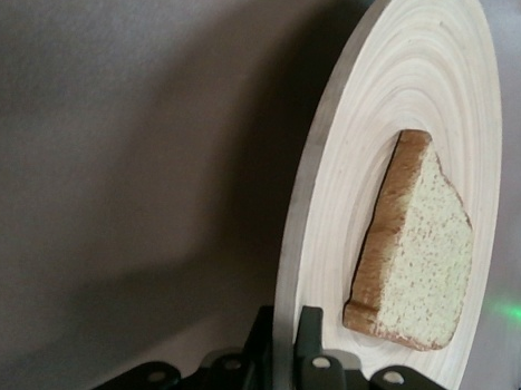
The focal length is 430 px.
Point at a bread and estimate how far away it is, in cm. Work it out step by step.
Position in the image: (414, 269)
Edge pixels: (394, 341), (442, 173)
Size in pixels = √((442 − 394)² + (341 − 173)²) = 175 px
Actual size ≈ 10.2 cm
Distance = focal length × actual size ÷ size in pixels = 430 × 10.2 ÷ 175 = 25.1 cm
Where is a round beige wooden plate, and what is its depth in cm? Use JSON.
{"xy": [416, 68], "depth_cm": 22.9}
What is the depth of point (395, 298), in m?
0.230
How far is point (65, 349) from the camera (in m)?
0.141
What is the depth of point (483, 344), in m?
0.639
